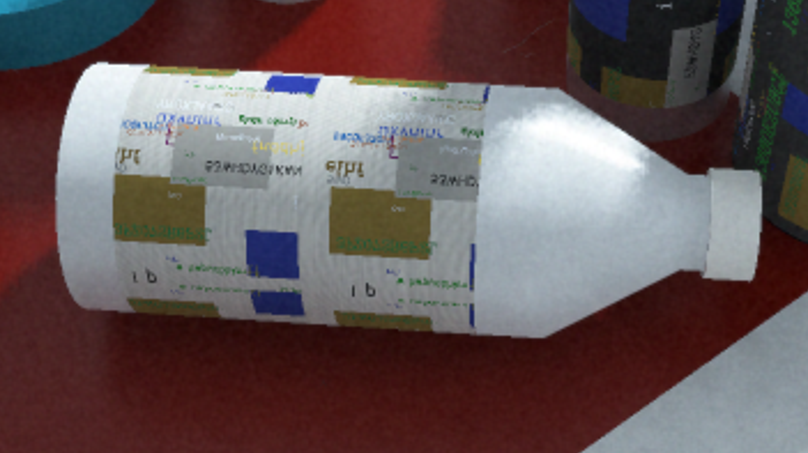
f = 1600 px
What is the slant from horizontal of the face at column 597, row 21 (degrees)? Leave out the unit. 90
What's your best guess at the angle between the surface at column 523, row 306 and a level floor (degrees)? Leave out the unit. 87
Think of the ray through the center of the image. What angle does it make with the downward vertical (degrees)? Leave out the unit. 40
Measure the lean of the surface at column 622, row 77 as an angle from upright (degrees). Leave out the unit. 0
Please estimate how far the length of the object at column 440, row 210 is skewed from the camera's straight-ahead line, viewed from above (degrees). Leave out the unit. 81
